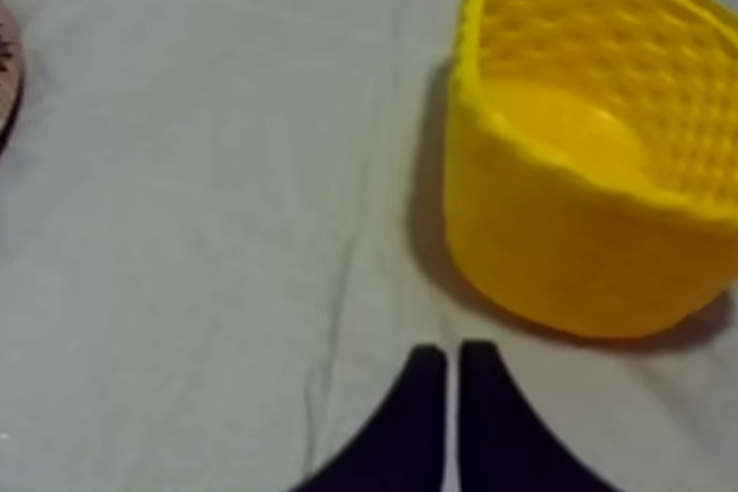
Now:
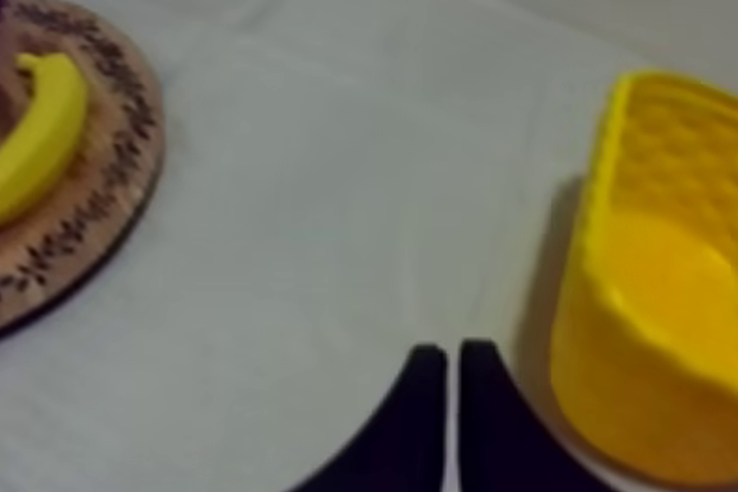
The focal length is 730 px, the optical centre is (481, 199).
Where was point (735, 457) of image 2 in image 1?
[661, 296]
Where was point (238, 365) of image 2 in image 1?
[116, 278]
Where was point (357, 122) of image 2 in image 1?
[219, 31]
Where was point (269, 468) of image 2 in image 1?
[160, 379]
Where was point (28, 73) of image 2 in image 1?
out of view
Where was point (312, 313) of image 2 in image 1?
[189, 215]
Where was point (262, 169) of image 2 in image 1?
[125, 85]
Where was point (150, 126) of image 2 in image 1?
[7, 59]
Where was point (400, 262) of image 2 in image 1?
[276, 155]
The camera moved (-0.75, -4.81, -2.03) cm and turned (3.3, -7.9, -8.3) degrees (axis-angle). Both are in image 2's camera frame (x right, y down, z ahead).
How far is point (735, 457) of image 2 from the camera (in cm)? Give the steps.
Same point in image 1: (661, 296)
Lens distortion: too large to triangulate
Depth ≈ 31.4 cm
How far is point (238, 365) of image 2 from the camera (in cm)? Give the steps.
Same point in image 1: (116, 278)
Lens distortion: too large to triangulate
Depth ≈ 32.9 cm
